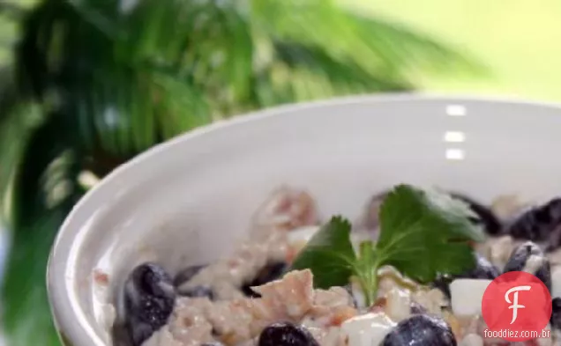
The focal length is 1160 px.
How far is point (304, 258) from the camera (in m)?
0.22
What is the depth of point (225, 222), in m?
0.24
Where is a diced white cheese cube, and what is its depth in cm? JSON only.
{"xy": [467, 296], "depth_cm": 21.2}
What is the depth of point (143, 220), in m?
0.23
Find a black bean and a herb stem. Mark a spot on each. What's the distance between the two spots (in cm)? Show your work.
Black bean: at (524, 265), depth ~ 21.4 cm
Herb stem: at (368, 272), depth ~ 21.7 cm
Gap in the image plane ~ 2.8 cm
Depth gap = 21.7 - 21.4 = 0.3 cm
Total distance = sqrt(gap in the image plane**2 + depth gap**2) = sqrt(2.8**2 + 0.3**2) = 2.8 cm
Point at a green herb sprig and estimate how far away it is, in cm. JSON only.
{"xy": [399, 243], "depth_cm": 22.2}
